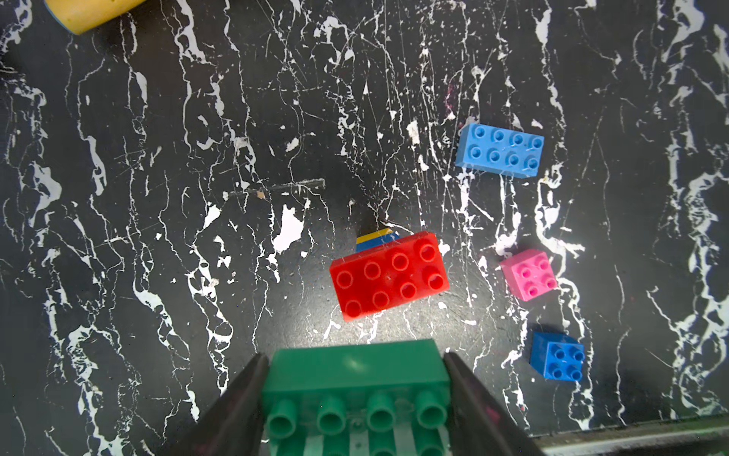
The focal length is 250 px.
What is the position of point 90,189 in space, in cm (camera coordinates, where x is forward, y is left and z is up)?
(24.0, 25.1, 2.9)

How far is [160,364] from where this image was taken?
0.248 metres

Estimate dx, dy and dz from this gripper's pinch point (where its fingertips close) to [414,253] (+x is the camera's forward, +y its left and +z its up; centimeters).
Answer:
(5.0, -3.3, 3.4)

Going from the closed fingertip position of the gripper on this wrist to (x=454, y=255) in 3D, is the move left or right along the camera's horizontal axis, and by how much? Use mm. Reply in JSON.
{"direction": "right", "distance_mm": 92}

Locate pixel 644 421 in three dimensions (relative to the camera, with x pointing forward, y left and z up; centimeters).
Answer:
(24.6, -27.9, -18.0)

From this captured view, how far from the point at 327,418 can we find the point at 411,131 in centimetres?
21.2

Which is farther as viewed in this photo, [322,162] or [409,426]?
[322,162]

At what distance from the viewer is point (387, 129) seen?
23.4 cm

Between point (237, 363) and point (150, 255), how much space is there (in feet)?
0.418

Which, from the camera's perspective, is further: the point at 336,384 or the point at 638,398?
the point at 638,398

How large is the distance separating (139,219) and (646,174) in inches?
18.60

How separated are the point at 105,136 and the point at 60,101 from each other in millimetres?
52

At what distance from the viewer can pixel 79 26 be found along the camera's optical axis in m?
0.211

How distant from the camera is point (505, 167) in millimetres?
216

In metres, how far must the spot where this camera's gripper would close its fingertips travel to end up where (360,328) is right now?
0.156

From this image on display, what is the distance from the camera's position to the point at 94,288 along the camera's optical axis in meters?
0.245

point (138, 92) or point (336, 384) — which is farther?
point (138, 92)

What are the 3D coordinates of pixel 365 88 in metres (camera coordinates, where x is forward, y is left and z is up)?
(0.232, -0.008, 0.114)

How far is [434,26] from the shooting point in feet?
0.749

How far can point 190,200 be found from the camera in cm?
23.9

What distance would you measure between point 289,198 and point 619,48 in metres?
0.322

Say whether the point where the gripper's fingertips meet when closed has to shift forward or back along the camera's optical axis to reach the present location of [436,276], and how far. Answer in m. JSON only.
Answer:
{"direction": "forward", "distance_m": 0.048}

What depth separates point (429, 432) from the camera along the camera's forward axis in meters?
0.083

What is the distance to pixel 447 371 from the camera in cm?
8.6

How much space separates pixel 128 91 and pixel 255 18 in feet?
0.439
